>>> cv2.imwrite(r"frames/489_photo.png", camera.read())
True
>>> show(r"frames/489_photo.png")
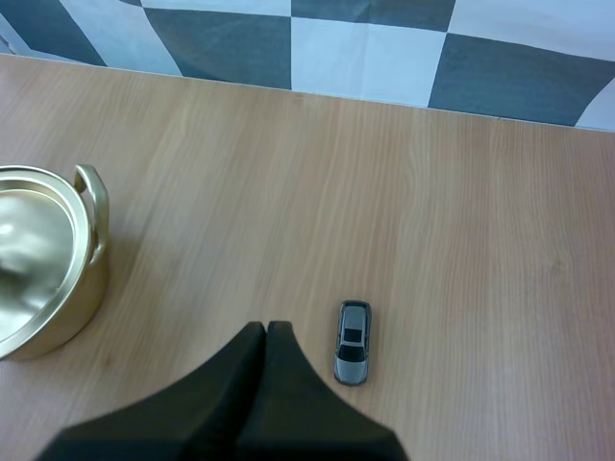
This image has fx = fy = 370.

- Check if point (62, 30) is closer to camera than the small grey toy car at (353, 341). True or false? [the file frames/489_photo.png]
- False
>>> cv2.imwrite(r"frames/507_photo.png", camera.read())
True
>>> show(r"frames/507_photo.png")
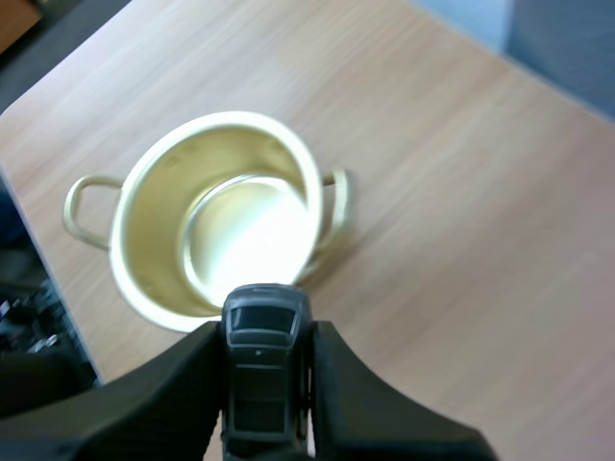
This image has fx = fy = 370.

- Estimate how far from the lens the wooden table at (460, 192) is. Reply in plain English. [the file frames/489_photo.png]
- Approximately 367mm.
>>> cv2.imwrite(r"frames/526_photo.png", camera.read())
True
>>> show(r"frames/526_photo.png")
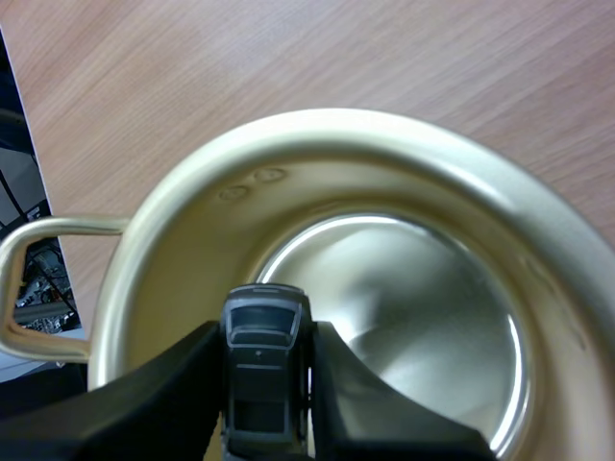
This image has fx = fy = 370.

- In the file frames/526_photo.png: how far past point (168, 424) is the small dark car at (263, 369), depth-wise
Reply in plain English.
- 26mm farther.
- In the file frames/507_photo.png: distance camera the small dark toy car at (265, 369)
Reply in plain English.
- 100mm.
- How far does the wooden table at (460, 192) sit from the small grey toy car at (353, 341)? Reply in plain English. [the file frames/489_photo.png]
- Straight line: 186mm.
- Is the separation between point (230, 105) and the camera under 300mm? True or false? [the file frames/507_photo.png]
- False
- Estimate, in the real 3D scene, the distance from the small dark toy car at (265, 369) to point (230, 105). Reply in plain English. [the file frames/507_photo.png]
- 339mm
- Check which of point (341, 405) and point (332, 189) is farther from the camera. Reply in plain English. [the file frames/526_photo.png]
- Point (332, 189), by depth.
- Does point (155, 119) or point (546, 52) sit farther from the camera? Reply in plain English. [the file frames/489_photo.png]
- Probably point (155, 119).
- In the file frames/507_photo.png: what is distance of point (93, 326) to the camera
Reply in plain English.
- The depth is 345mm.
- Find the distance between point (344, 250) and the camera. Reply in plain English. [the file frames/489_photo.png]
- Looks like 347mm.
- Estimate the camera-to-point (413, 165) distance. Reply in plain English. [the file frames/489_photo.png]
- I'd estimate 382mm.
